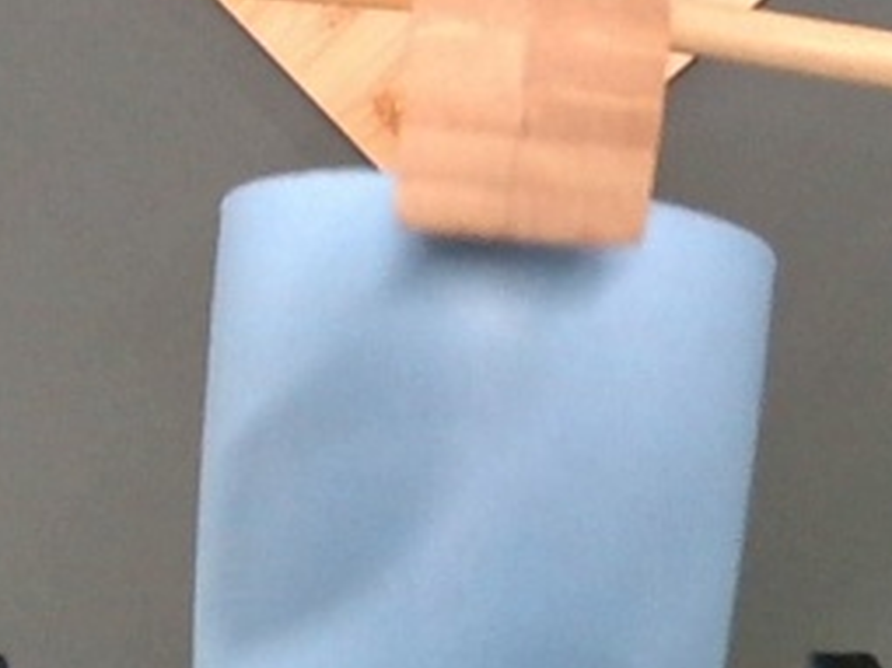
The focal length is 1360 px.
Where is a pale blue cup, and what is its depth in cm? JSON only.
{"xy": [473, 501], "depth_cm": 14.9}
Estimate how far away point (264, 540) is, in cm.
15.8
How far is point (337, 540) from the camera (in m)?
0.15
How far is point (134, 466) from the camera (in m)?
0.50
